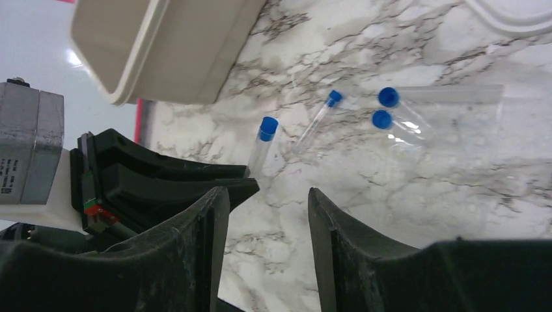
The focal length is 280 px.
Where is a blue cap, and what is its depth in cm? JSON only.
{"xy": [388, 97], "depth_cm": 19.1}
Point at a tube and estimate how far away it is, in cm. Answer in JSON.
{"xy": [269, 125], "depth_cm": 21.9}
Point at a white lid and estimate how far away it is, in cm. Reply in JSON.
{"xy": [520, 17], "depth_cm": 20.8}
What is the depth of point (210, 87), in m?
0.39
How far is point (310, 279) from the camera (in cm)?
31.8
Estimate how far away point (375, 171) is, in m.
0.28
